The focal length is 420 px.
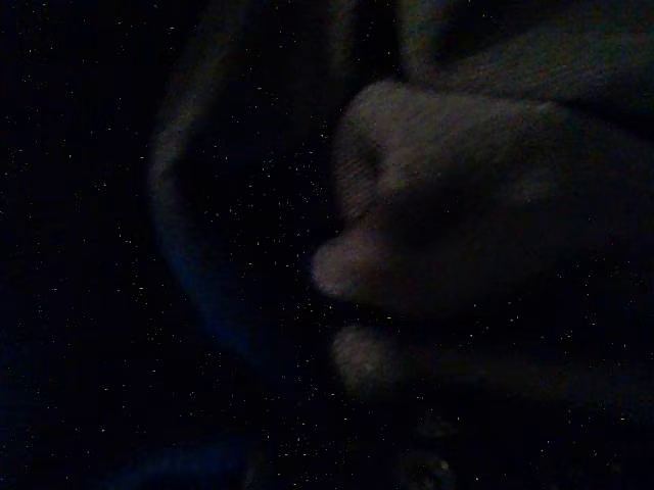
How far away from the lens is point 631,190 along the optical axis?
58mm

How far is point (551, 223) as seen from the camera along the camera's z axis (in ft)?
0.195

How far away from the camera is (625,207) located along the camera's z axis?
5.8 cm

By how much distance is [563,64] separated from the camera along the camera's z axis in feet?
0.181

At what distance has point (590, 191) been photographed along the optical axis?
0.191 feet
